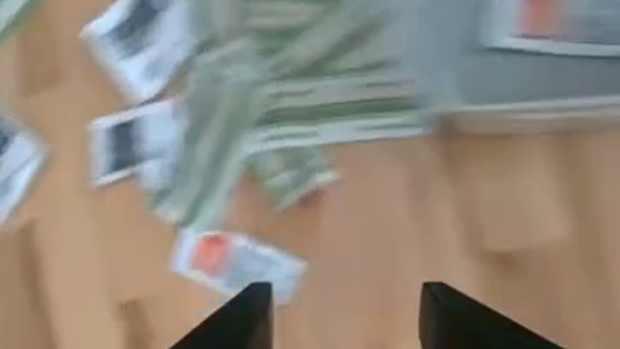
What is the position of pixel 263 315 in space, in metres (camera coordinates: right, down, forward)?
(-0.008, 0.023, 0.089)

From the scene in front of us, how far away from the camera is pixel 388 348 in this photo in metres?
0.251

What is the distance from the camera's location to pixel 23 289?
30.5cm

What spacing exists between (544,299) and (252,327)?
19.1cm

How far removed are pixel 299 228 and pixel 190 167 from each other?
64 mm

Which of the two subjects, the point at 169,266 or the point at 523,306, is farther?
the point at 169,266

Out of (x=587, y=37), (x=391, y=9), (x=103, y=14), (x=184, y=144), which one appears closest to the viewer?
(x=587, y=37)

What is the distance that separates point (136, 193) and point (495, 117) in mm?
181

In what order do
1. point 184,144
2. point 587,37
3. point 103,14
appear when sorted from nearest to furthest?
1. point 587,37
2. point 184,144
3. point 103,14

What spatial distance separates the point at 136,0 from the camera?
30.2cm

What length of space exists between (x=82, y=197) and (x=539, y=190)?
0.230 meters

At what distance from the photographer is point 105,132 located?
0.301 meters

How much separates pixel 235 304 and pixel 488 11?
207 millimetres

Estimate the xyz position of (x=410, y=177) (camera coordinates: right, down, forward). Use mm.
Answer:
(46, 2, 258)

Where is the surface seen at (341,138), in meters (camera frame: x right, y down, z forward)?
(0.015, -0.017, 0.266)

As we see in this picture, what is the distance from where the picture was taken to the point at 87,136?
1.000 ft

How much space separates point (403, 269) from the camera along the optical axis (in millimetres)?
254

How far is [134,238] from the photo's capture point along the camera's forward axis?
0.291 metres

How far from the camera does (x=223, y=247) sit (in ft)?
0.906

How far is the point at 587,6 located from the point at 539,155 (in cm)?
6.5

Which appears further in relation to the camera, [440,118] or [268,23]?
[268,23]

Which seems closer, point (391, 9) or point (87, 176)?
point (391, 9)

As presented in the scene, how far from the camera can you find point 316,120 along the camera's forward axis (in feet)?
0.881
